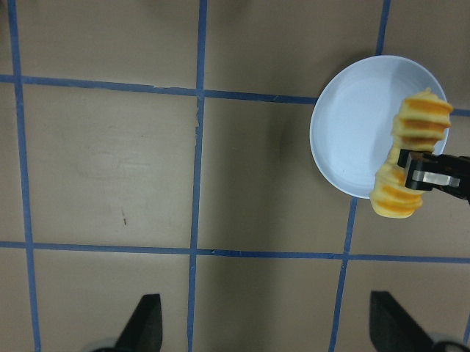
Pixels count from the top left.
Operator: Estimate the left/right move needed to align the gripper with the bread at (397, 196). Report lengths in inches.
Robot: Right by 6.1 inches
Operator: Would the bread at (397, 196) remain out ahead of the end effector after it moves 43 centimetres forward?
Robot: No
